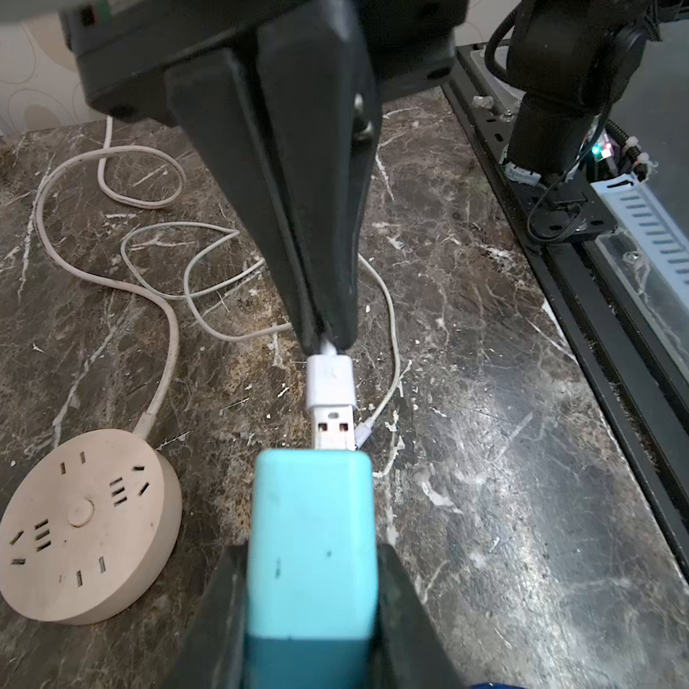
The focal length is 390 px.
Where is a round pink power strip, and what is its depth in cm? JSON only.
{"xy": [88, 529], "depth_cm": 22.3}
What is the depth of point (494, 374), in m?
0.281
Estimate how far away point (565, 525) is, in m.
0.224
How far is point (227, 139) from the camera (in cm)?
9.7
